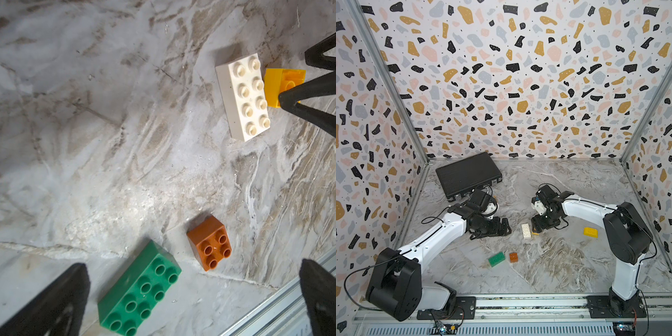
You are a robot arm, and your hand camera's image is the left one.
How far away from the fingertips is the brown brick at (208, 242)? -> 10.7 centimeters
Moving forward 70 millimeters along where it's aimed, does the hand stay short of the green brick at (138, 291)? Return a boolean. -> false
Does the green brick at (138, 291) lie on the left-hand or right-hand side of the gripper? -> left
